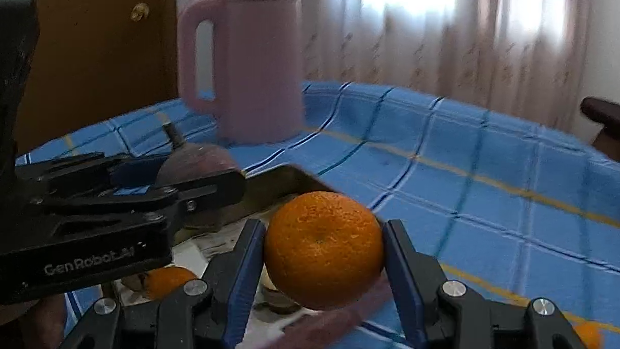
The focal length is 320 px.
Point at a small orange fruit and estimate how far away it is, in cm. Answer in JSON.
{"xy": [324, 242], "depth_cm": 10.3}
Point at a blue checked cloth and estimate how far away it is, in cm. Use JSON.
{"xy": [524, 212], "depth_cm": 28.5}
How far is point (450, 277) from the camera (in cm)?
22.1
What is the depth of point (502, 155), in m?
0.346
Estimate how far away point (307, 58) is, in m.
1.065
